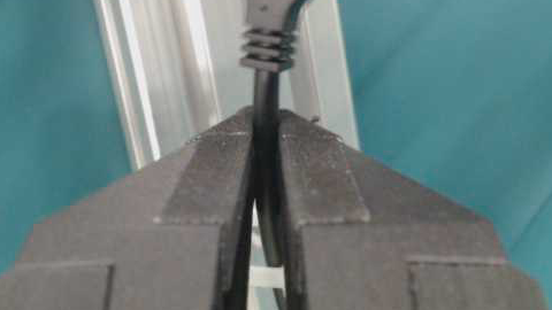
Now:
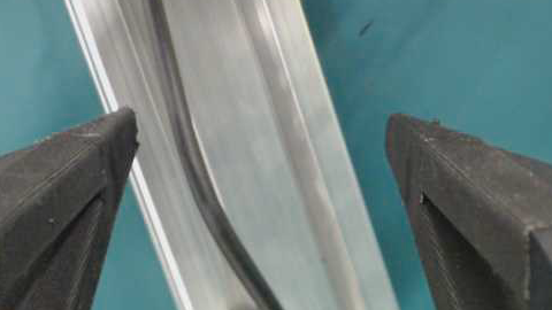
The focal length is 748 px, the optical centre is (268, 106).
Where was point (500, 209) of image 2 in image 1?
on the gripper
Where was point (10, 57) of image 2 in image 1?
out of view
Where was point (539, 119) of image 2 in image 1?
[512, 29]
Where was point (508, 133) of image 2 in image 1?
[482, 38]
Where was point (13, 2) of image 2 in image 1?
out of view
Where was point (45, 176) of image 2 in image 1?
on the gripper
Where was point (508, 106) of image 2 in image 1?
[486, 10]
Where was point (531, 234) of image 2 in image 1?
on the gripper
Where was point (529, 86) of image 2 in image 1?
out of view
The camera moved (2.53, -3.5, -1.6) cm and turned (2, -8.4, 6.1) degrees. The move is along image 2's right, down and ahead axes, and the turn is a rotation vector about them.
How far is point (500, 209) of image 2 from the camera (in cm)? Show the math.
Match in image 1: it moves with the camera, so can't triangulate
Depth by eye ≈ 9.3 cm
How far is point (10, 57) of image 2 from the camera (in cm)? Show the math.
Match in image 1: out of view, so can't triangulate
Depth by eye ≈ 21.5 cm
